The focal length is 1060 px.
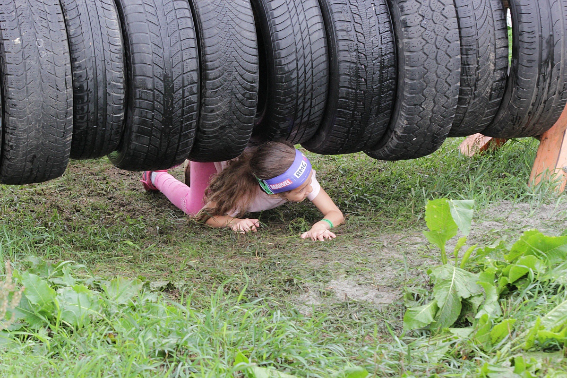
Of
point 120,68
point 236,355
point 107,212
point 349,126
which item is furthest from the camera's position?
point 107,212

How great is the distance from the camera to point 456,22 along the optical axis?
6152mm

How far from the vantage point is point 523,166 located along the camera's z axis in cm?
780

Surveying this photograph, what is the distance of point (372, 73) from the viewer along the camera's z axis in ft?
20.2

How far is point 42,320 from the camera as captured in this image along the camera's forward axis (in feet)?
13.7

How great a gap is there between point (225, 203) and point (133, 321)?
131 inches

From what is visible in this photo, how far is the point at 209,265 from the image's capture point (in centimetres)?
573

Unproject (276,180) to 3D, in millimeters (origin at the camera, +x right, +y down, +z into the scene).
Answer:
(-44, -56, 6812)

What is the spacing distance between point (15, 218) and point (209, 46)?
2330 mm

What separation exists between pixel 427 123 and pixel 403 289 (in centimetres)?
196

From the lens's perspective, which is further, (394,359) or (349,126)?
(349,126)

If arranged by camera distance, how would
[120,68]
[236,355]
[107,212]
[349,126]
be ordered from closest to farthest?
[236,355], [120,68], [349,126], [107,212]

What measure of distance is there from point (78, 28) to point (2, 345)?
1.96 metres

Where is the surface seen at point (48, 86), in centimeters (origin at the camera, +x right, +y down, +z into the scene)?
(-114, -50, 518)

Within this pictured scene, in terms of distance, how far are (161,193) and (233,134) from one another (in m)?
3.19

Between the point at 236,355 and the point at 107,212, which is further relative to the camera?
the point at 107,212

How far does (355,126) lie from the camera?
648 cm

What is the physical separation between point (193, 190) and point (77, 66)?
9.18 ft

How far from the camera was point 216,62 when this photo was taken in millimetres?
5645

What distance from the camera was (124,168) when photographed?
6262mm

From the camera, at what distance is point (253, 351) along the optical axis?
3812mm

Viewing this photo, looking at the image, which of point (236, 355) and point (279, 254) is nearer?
point (236, 355)

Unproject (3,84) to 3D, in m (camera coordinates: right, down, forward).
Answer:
(-1.34, -0.50, 5.07)
